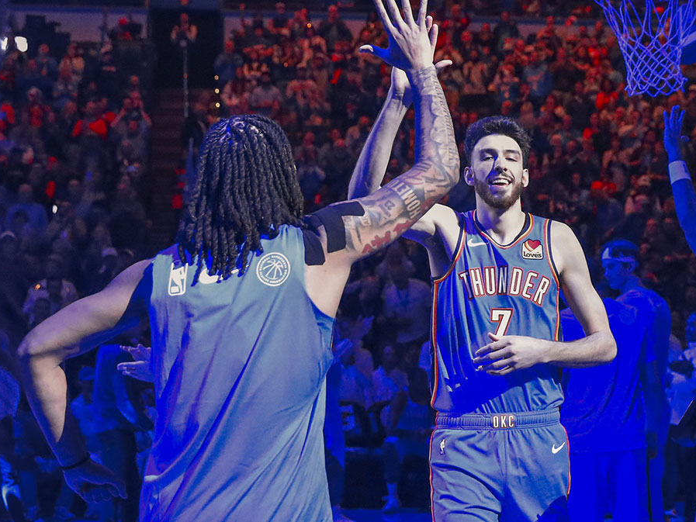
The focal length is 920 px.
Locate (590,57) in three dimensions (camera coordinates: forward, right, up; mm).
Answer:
(14675, 3881, 3260)

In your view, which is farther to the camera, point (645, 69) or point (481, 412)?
point (645, 69)

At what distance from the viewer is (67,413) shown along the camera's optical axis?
2.53 metres

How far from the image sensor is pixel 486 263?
3880 millimetres

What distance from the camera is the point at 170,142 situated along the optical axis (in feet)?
48.6

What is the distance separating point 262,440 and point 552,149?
1098 cm

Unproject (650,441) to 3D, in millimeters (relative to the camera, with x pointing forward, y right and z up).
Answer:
(5806, 1924, -1150)

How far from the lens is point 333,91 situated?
13798mm

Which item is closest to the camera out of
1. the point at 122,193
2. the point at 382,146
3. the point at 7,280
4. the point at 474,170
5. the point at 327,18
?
the point at 7,280

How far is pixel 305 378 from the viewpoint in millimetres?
2408

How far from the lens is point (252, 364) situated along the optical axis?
237cm

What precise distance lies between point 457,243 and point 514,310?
0.39 m

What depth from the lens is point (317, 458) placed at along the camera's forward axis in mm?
2454

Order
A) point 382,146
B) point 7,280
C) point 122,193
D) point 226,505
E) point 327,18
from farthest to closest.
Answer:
1. point 327,18
2. point 122,193
3. point 382,146
4. point 226,505
5. point 7,280

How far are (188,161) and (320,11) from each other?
15.9 ft

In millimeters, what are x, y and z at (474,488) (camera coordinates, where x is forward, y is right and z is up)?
(3571, 491, -883)

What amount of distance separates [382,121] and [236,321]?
128cm

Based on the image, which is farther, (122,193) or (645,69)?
(122,193)

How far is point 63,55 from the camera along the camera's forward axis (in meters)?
14.8

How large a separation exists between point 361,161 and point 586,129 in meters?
10.4

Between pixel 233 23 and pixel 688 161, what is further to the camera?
pixel 233 23

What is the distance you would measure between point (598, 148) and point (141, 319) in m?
11.5

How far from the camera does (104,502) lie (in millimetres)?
7256
